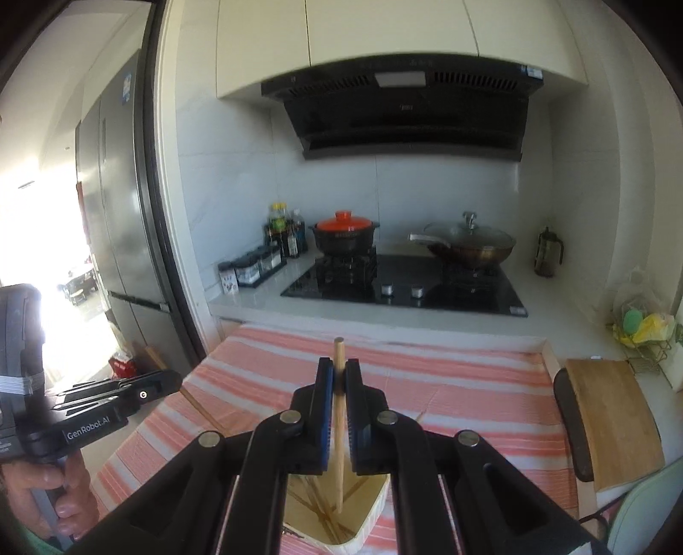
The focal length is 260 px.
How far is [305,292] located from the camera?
2.712ft

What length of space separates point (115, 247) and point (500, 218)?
1703 millimetres

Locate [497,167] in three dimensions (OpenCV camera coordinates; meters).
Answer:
(0.649, -0.514, 0.827)

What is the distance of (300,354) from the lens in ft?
2.09

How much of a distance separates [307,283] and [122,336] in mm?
1414

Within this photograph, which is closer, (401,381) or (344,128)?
(401,381)

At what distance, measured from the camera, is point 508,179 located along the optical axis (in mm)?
826

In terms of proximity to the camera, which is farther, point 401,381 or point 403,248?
point 403,248

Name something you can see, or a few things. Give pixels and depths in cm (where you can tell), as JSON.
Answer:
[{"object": "black stove", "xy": [406, 287], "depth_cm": 81.3}, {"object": "red-lidded pot", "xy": [342, 235], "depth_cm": 82.9}, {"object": "wooden cutting board", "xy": [615, 414]}, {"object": "fridge", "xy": [115, 213]}, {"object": "light wooden chopstick", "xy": [338, 431]}, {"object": "lidded wok", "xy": [469, 246], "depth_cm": 64.9}]

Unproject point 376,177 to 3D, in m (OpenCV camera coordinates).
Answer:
(0.166, -0.495, 1.026)

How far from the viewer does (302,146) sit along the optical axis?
105.8 centimetres

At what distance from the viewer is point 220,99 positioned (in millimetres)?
702

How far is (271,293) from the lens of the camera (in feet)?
2.80

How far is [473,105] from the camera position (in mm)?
620

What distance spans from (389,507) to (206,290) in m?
0.82

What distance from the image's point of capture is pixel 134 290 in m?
0.92

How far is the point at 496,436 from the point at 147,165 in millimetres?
1100

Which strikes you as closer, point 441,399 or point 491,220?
point 441,399
